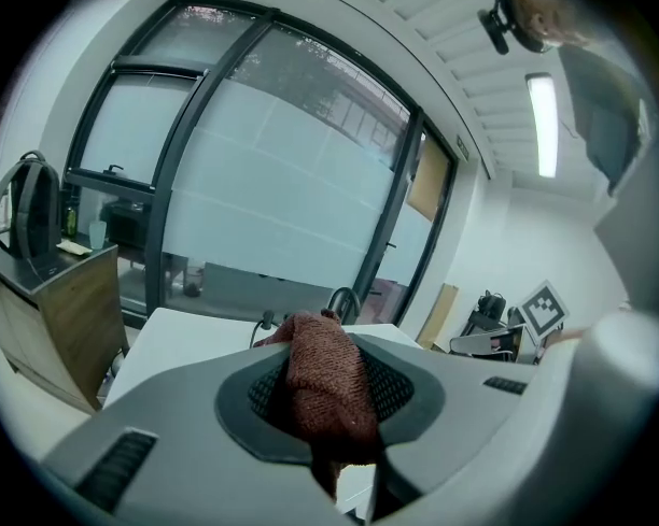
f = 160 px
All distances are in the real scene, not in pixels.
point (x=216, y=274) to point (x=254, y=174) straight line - 27.5 inches
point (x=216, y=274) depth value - 37.7 inches
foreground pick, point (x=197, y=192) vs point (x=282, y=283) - point (x=197, y=192)
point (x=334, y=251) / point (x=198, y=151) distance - 45.3 inches
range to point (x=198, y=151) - 26.2 inches
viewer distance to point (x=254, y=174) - 34.0 inches
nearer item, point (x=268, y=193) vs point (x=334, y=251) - point (x=268, y=193)
